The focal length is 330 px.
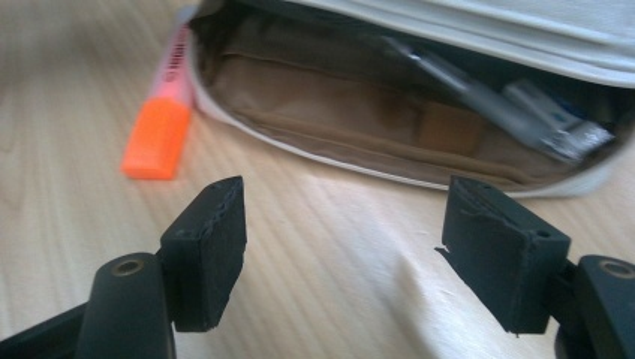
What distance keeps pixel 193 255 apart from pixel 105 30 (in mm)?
226

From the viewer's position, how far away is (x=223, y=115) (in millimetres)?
162

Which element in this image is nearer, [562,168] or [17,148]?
[562,168]

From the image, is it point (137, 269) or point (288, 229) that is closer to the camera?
point (137, 269)

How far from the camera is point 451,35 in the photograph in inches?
4.35

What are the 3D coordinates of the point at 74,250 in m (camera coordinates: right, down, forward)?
(-0.110, 0.033, 0.147)

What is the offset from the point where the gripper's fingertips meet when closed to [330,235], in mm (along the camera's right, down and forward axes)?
(-3, 18, 32)

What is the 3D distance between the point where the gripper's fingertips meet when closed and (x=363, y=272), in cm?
4.1

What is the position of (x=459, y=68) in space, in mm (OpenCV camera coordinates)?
(73, -57, 167)

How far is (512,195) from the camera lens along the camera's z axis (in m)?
0.140

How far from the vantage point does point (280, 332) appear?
4.99 inches

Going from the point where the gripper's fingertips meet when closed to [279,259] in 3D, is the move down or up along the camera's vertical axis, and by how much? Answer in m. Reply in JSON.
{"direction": "down", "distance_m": 0.028}

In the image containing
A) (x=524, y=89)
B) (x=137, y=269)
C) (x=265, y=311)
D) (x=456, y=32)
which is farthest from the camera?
(x=524, y=89)

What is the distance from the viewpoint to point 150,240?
0.484 ft

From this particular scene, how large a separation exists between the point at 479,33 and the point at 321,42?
0.099 meters

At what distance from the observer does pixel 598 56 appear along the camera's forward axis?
100 millimetres

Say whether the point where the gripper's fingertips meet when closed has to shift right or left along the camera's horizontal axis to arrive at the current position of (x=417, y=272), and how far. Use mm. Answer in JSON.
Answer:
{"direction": "right", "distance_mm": 33}

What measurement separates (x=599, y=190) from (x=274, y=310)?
6.05 inches

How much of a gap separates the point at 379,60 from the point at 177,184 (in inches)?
4.94

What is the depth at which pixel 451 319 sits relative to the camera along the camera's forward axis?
0.126 m

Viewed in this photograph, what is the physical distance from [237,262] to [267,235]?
55 millimetres

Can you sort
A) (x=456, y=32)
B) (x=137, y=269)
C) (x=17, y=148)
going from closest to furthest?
(x=137, y=269) → (x=456, y=32) → (x=17, y=148)

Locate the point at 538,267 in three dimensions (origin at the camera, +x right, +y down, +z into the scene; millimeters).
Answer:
(47, 19, 68)

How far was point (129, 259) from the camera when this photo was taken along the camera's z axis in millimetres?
67

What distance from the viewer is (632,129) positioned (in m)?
0.139

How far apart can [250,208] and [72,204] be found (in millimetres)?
89

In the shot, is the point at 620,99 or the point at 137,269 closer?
the point at 137,269
